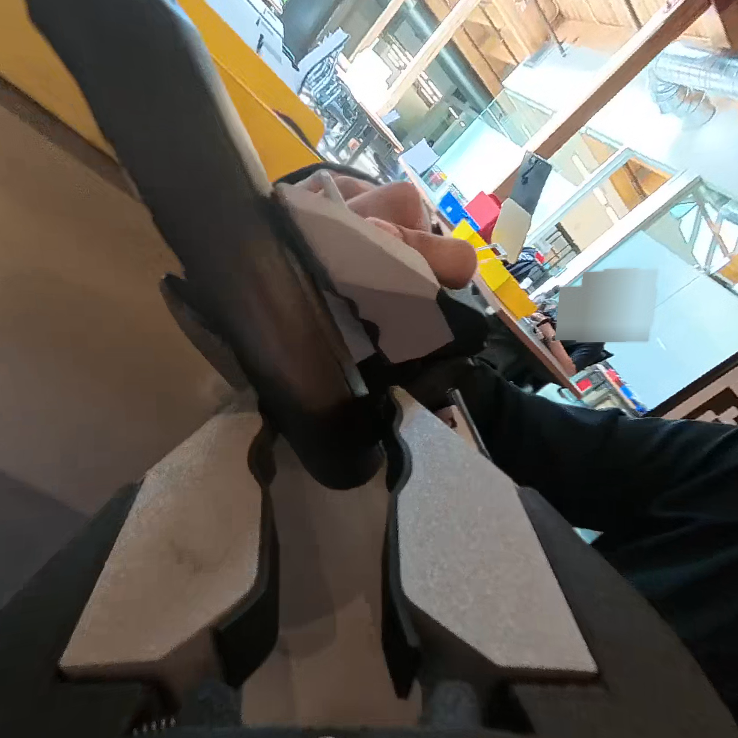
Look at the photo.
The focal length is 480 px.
Could you figure out which of the yellow board at (6, 12) and the dark sleeve at (664, 504) is farther away?
A) the dark sleeve B) the yellow board
Answer: A
How much distance lies between the dark sleeve at (664, 504) and the yellow board at (6, 12), point to point?
A) 57 cm B) 87 cm
Answer: A
Can you tell how far the surface at (318, 17) is from the camera?
A) 522 cm B) 284 cm
Answer: A
